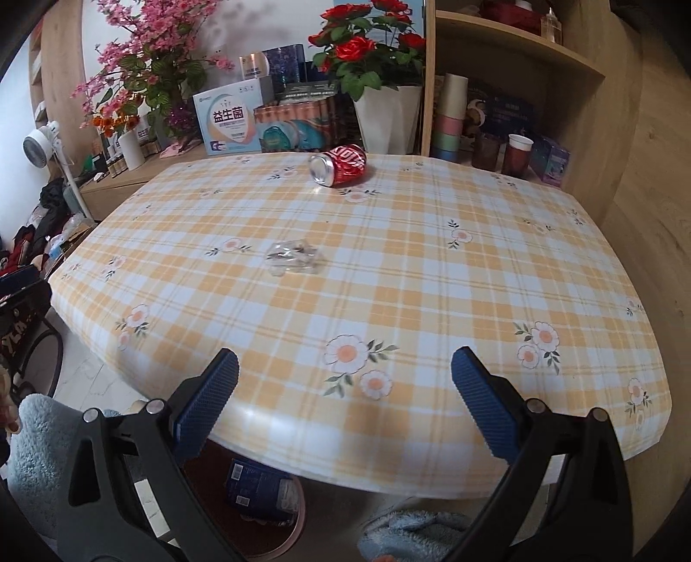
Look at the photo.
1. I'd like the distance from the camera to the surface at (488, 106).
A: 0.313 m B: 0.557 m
B
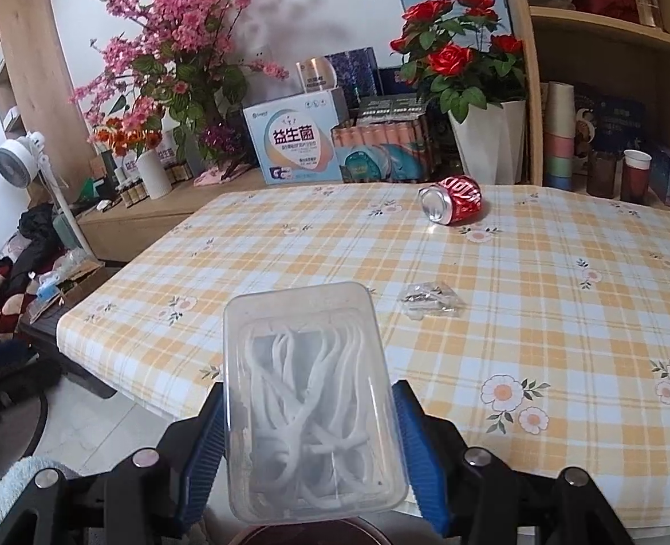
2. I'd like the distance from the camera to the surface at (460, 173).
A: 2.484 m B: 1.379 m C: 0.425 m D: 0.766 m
D
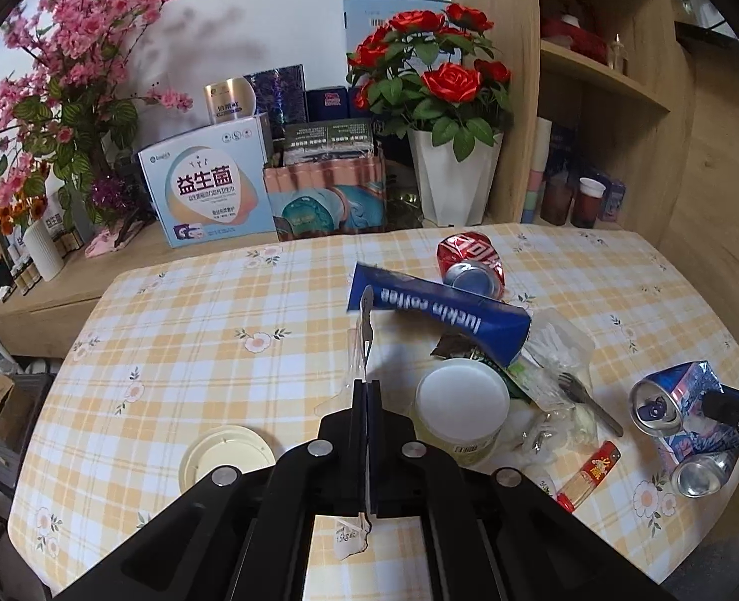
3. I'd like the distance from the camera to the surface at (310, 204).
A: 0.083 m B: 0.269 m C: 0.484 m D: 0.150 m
C
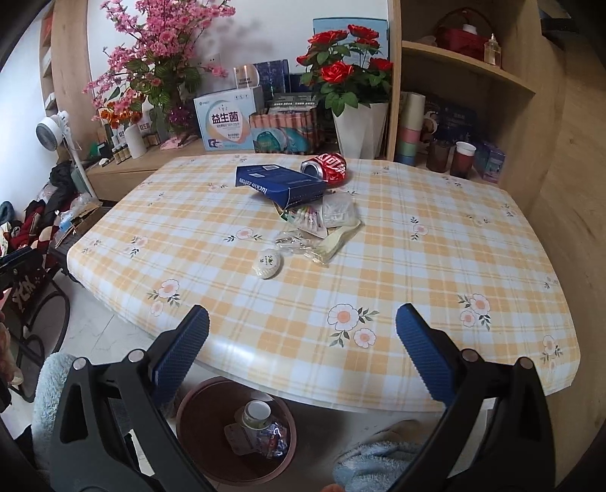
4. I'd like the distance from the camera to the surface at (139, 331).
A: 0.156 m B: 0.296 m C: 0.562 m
B
